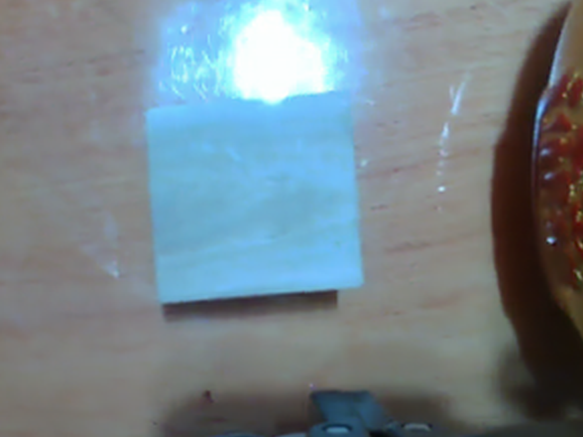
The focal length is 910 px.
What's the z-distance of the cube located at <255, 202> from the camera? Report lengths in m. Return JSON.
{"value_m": 0.265}
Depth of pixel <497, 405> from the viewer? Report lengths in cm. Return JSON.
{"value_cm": 32.9}
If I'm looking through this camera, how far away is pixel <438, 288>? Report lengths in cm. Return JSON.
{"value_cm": 32.8}
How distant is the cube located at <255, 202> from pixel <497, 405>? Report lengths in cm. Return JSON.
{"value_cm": 12.5}
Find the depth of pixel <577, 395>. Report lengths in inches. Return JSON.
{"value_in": 13.0}
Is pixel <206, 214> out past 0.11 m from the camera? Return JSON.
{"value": true}
